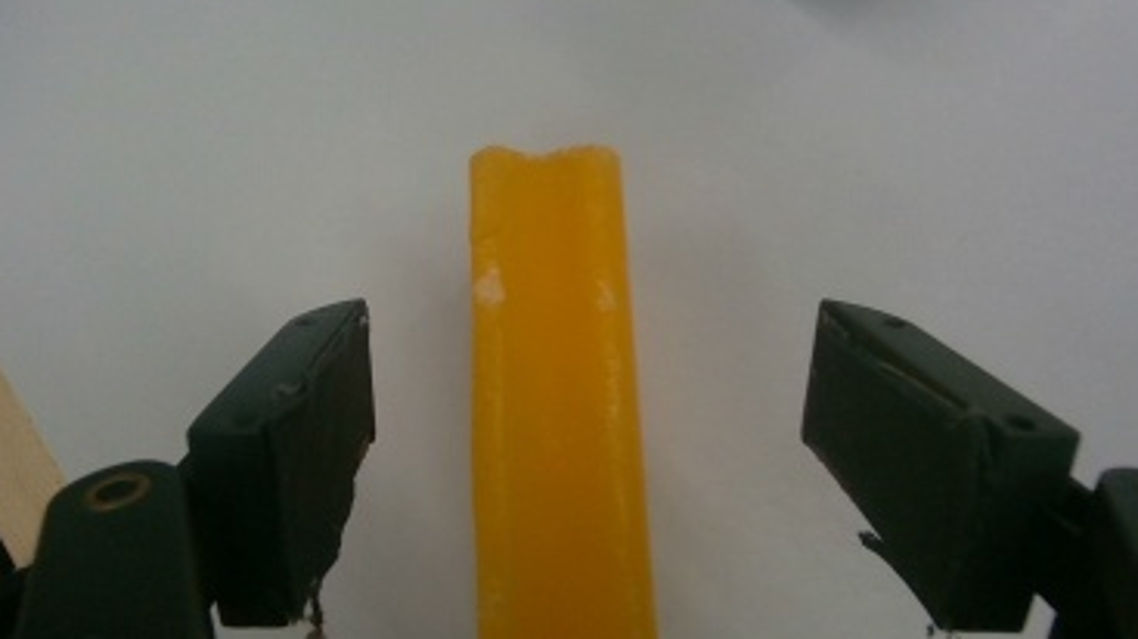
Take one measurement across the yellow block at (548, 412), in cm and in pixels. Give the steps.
True size: about 2.8 cm
Opposite edges: (474, 415), (638, 410)
Size in pixels = sqrt((638 - 474)^2 + (415 - 410)^2) = 164 px
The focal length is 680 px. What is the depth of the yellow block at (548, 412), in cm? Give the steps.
Distance = focal length * true size / size in pixels = 680 * 2.8 / 164 = 11.6 cm
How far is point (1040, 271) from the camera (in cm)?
18.3
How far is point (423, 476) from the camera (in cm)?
17.7
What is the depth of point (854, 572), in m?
0.166
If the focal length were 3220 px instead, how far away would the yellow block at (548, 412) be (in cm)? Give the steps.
Distance = focal length * true size / size in pixels = 3220 * 2.8 / 164 = 55.0 cm
